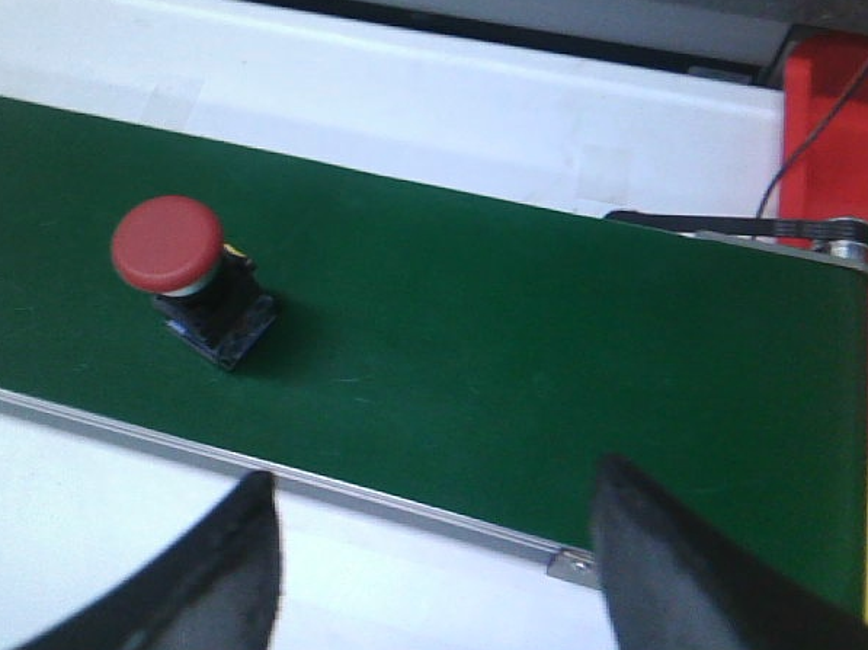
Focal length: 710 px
[request] from the fingertips, is the red button under 30 centimeters away
[reply] Yes.
[request] how do i move the hand so it points straight at the red tray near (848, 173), left/right and up/down
[reply] Right by 23.7 centimeters / up by 0.5 centimeters.
[request] How far away along the pointing direction is the red tray from the gripper fingertips?
[reply] 32.5 centimeters.
